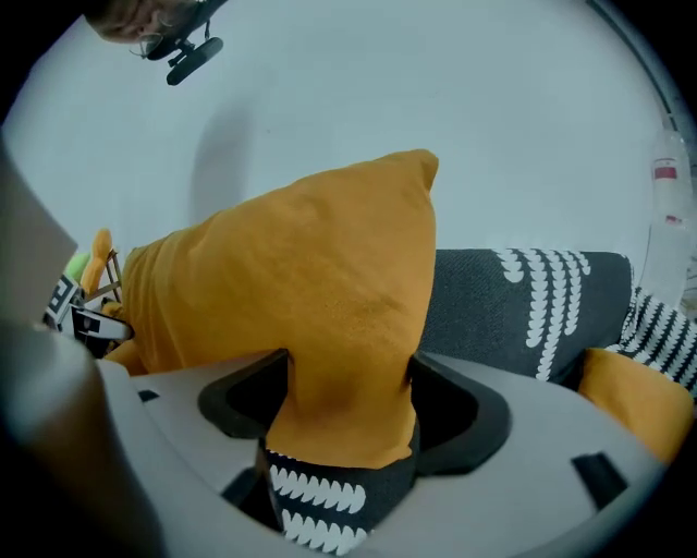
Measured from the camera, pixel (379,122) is 11.4 in away.
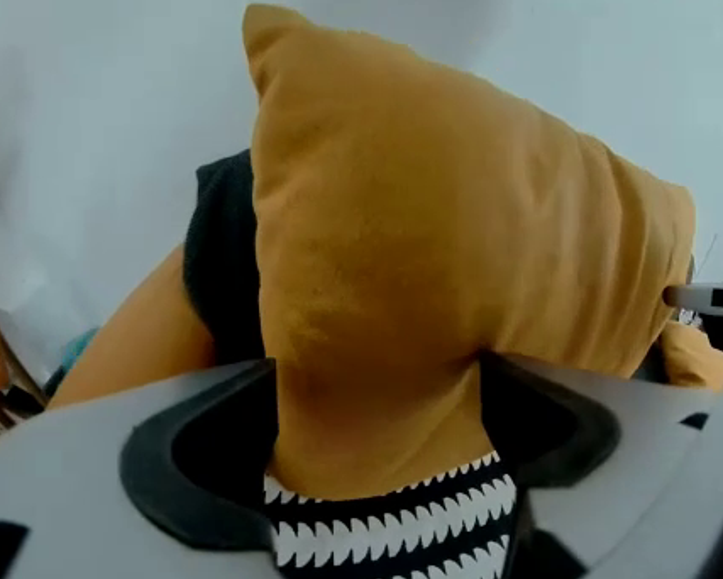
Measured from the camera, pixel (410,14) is 7.7 in away.
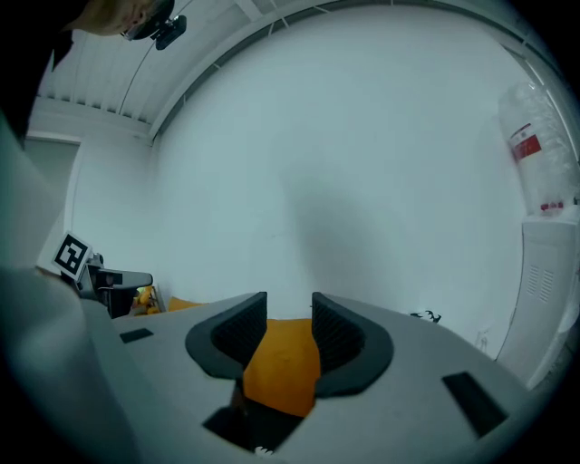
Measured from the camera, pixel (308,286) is 18.6 in away.
